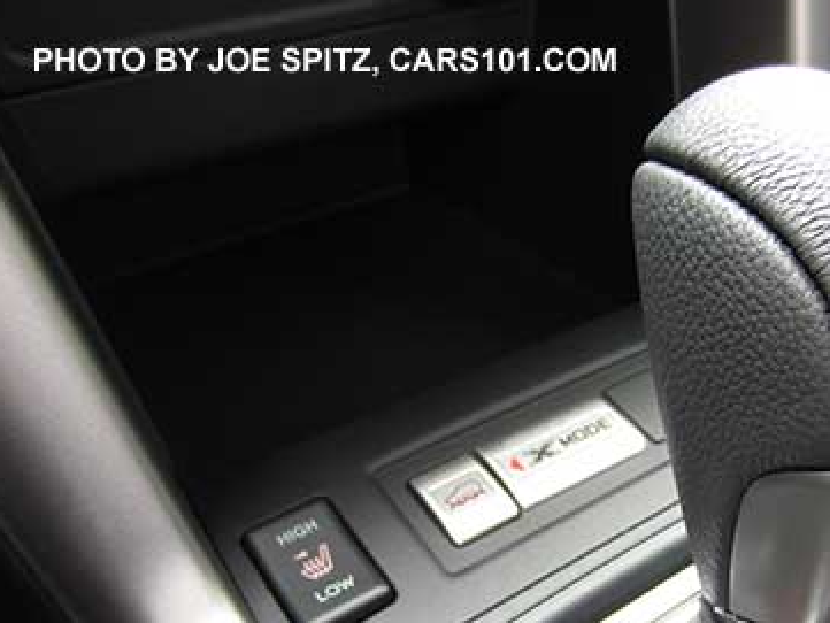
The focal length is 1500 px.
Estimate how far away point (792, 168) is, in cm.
22.8
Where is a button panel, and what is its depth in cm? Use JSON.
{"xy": [562, 451], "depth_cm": 39.0}
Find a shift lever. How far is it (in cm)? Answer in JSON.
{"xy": [817, 341], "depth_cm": 22.8}
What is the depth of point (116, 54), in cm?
40.3
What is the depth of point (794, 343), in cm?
23.0
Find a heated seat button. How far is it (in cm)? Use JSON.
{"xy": [318, 571], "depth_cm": 35.4}
